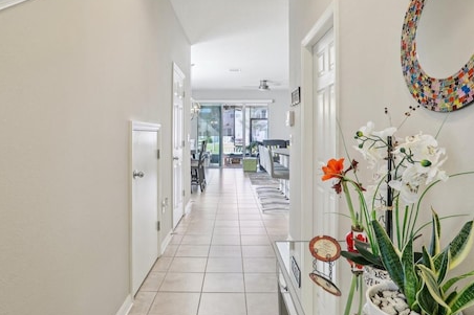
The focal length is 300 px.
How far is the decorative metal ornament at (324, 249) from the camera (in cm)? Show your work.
Endpoints: (308, 248), (341, 248)
Real size ≈ 10.2 cm
Apparent size = 341 - 308 = 33 px
Distance = focal length · real size / apparent size = 300 · 10.2 / 33 = 92.7 cm
